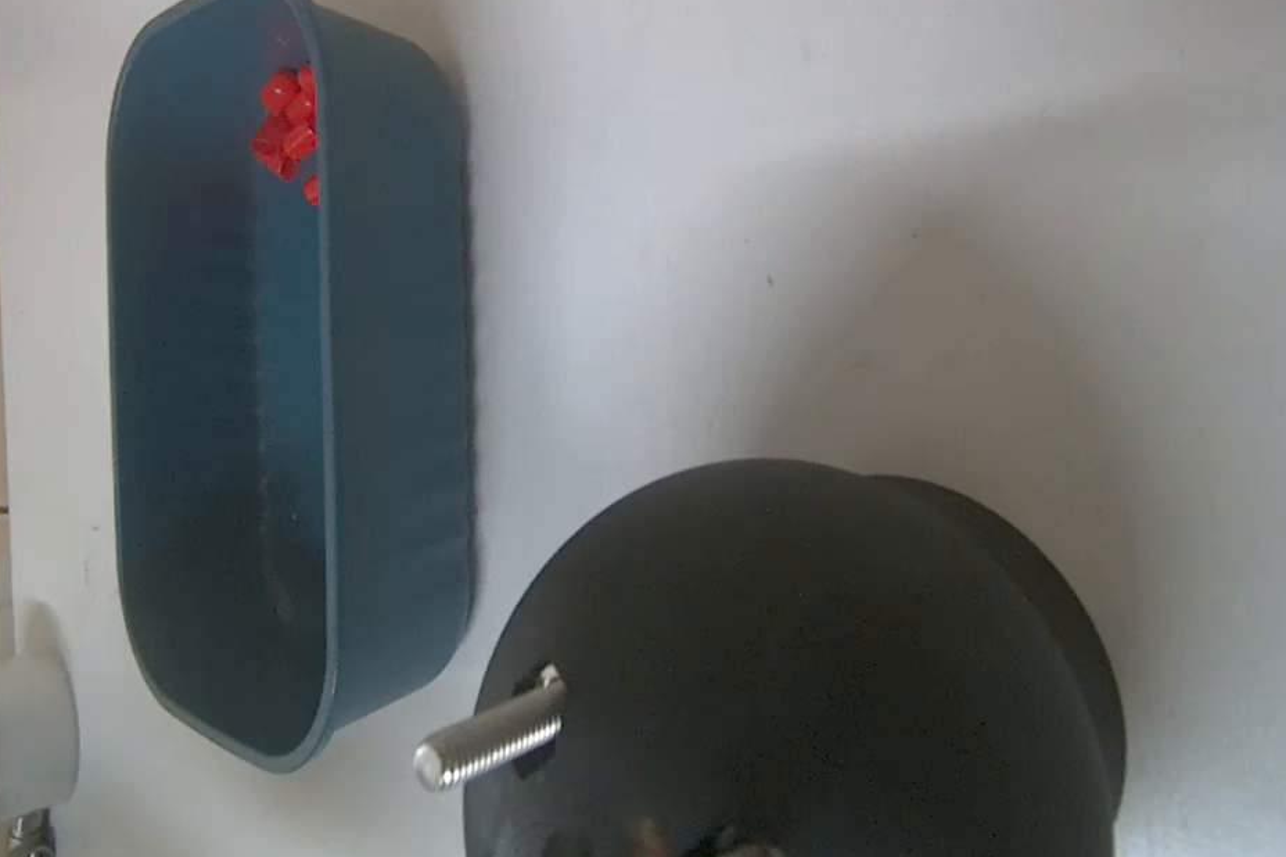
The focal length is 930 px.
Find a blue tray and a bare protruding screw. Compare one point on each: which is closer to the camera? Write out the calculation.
Blue tray: at (294, 375), depth: about 41.7 cm
Bare protruding screw: at (478, 743), depth: about 14.9 cm
Compare the depths: 14.9 < 41.7
Closer to the camera: bare protruding screw
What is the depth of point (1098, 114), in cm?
19.8
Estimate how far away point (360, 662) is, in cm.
29.1
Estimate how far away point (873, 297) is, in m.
0.23
